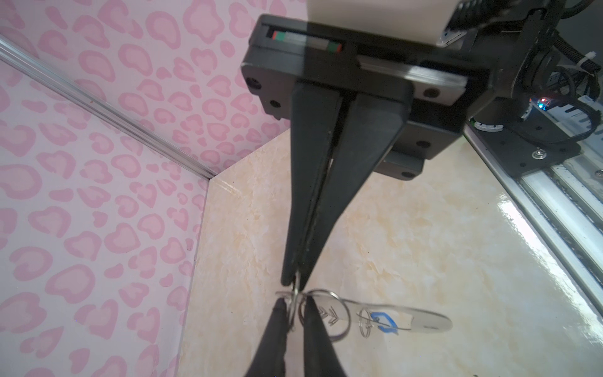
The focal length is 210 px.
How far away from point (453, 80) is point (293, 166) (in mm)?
70

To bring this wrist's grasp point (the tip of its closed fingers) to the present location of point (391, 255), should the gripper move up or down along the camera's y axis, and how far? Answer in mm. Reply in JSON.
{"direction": "down", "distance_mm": 50}

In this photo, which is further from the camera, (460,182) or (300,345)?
(300,345)

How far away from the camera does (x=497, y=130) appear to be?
315mm

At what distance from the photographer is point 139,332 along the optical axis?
494 millimetres

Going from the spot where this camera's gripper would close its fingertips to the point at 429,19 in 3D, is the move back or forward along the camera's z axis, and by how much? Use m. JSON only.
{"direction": "back", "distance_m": 0.022}

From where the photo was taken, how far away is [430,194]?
0.344 m

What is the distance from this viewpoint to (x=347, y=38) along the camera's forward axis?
3.38 inches

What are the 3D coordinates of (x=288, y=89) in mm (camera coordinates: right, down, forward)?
(-2, -42, 96)

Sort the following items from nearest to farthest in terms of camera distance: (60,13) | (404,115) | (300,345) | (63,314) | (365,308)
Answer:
(404,115), (365,308), (300,345), (63,314), (60,13)

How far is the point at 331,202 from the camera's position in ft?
0.276

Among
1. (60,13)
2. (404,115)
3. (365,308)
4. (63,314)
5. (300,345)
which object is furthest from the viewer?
(60,13)

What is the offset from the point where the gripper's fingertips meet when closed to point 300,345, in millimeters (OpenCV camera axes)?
(14, 199, 267)

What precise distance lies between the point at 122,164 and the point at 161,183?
4.34 inches

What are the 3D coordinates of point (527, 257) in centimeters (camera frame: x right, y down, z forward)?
(28.3, 7.7, 25.4)

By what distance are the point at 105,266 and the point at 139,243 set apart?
8.5 cm

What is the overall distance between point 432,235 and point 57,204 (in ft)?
2.410

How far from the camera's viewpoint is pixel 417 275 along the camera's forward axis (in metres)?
0.308

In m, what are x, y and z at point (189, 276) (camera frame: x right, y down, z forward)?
(-0.311, 0.247, 0.636)

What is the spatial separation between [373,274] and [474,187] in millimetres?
193

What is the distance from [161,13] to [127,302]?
0.615 m

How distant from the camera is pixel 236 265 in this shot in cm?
52.9

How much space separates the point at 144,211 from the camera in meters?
0.600

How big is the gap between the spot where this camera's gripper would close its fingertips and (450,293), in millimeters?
291

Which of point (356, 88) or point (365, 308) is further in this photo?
point (365, 308)

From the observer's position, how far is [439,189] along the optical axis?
0.340 meters

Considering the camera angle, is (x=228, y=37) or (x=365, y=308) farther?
(x=228, y=37)
